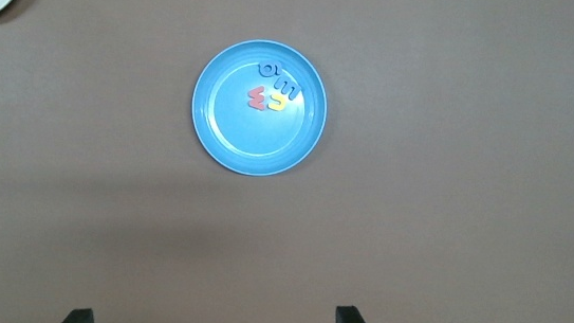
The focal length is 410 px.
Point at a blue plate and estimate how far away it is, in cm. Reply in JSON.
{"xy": [258, 103], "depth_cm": 61.7}
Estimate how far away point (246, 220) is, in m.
0.638
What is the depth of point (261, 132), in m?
0.623
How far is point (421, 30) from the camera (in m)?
0.601
